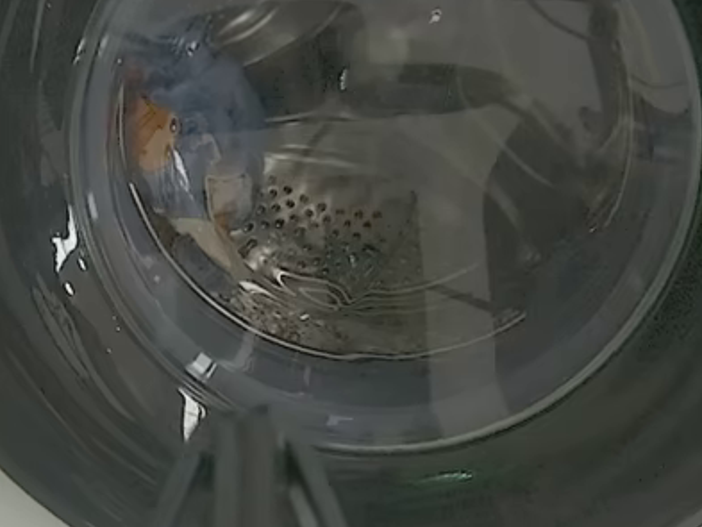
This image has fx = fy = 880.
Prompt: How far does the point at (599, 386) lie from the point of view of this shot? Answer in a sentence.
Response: The point at (599, 386) sits about 0.429 m away.

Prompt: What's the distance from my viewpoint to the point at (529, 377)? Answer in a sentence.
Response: That's 0.452 m.

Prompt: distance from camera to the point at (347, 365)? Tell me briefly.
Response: About 0.480 m.

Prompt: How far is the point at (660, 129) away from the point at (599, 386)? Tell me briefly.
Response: 0.124 m

